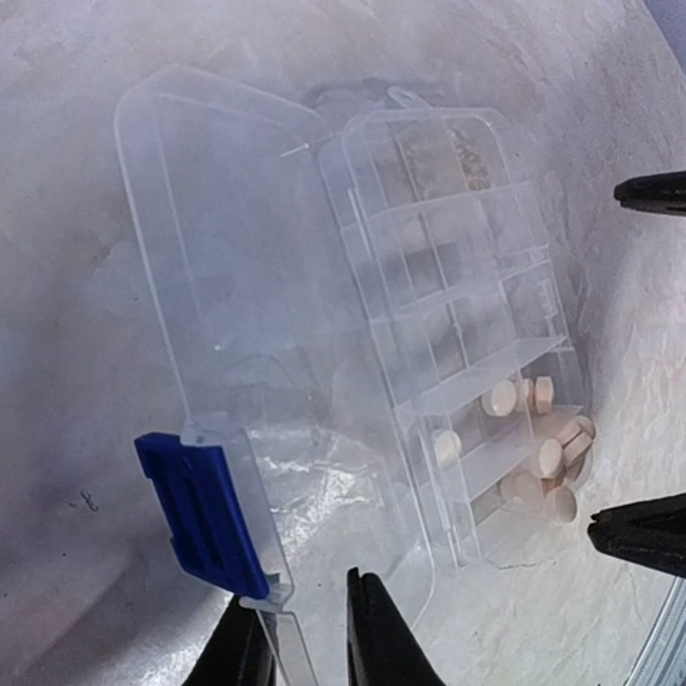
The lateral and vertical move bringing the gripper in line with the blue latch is 1.7 centimeters to the left and 4.1 centimeters up.
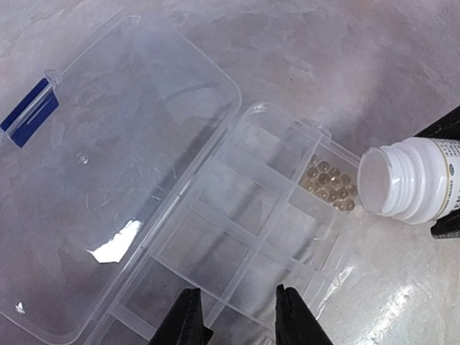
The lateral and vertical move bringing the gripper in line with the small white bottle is 6.0 centimeters to the right and 3.5 centimeters up.
